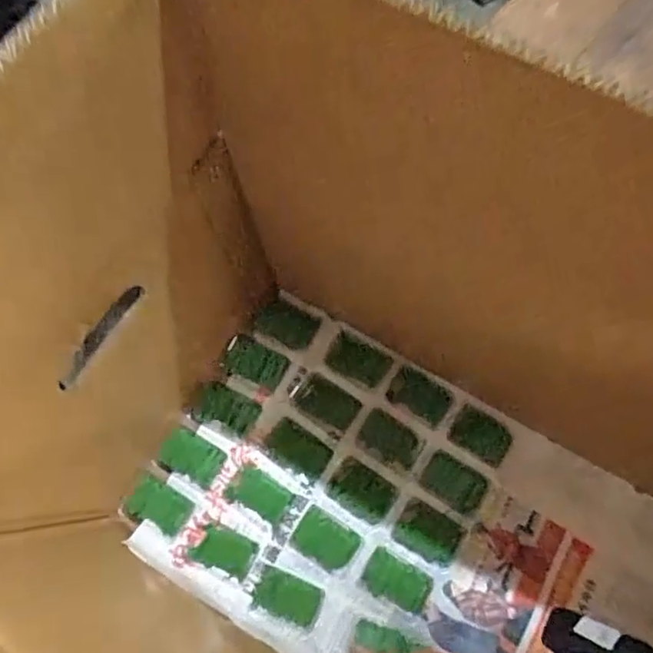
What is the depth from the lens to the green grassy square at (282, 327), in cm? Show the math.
Edge pixels: (257, 312), (312, 340)
Physical span across the view ~ 6.5 cm
Span in the image = sqrt((312 - 257)**2 + (340 - 312)**2) = 62 px
Focal length ~ 580 px
Distance = focal length * physical span / span in the image = 580 * 6.5 / 62 = 60.8 cm
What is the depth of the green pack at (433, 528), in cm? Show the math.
Edge pixels: (399, 517), (456, 550)
Physical span across the view ~ 6.5 cm
Span in the image = sqrt((456 - 399)**2 + (550 - 517)**2) = 66 px
Distance = focal length * physical span / span in the image = 580 * 6.5 / 66 = 57.1 cm
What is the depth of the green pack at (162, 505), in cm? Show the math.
Edge pixels: (134, 489), (185, 522)
Physical span across the view ~ 6.1 cm
Span in the image = sqrt((185 - 134)**2 + (522 - 489)**2) = 61 px
Distance = focal length * physical span / span in the image = 580 * 6.1 / 61 = 58.0 cm
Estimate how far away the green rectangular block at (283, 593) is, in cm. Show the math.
Edge pixels: (257, 583), (319, 611)
Physical span across the view ~ 6.6 cm
Span in the image = sqrt((319 - 257)**2 + (611 - 583)**2) = 68 px
Distance = focal length * physical span / span in the image = 580 * 6.6 / 68 = 56.3 cm
